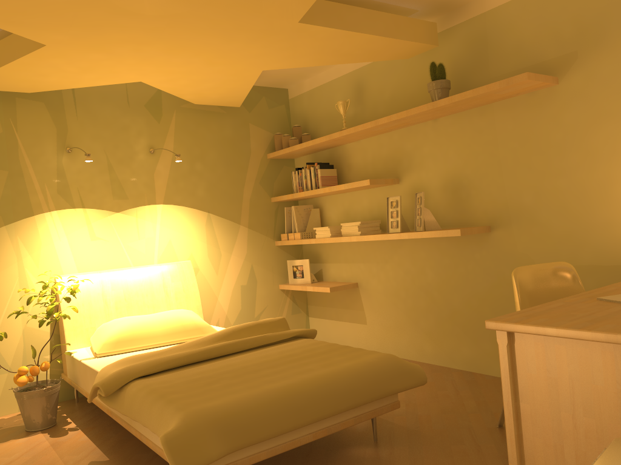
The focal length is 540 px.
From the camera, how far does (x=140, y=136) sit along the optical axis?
13.9 feet

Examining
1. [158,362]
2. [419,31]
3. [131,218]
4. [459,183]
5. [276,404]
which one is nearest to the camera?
[276,404]

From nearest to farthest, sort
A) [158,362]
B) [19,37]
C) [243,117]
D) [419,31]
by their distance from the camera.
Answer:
[158,362] < [19,37] < [419,31] < [243,117]

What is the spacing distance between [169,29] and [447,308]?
8.21ft

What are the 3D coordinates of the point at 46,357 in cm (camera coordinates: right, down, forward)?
(-185, 88, 376)

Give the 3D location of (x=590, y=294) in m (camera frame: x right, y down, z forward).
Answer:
(1.05, 0.23, 2.01)

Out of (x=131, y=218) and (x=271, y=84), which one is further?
(x=271, y=84)

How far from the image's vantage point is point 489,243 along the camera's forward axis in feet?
11.3

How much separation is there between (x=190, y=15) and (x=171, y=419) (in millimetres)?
1866

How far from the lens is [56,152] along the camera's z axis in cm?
386

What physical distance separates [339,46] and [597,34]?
1404 mm

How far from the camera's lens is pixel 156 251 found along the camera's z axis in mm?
4265

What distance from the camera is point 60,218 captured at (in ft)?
12.7

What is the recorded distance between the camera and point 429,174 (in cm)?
378

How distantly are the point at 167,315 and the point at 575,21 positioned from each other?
10.1 feet

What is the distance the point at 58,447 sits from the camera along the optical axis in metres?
2.92

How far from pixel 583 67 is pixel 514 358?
1.93 meters

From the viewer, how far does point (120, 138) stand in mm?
4138

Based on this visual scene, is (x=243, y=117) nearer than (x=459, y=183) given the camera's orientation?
No

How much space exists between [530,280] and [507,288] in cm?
78

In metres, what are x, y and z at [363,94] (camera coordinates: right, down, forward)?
(0.42, -1.10, 4.26)

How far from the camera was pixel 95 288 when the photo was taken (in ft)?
12.7

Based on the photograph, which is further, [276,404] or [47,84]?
[47,84]
